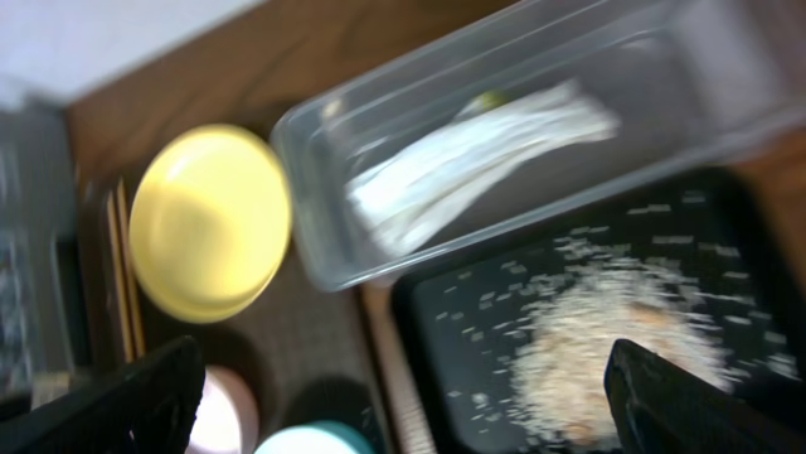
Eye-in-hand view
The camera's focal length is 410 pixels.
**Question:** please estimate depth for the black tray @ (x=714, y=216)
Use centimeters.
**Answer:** 30.5 centimetres

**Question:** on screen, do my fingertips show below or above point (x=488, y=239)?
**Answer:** below

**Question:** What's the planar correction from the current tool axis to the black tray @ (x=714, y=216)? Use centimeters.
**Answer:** right by 23.7 centimetres, down by 4.9 centimetres

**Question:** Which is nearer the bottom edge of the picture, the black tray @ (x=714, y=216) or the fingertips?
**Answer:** the fingertips

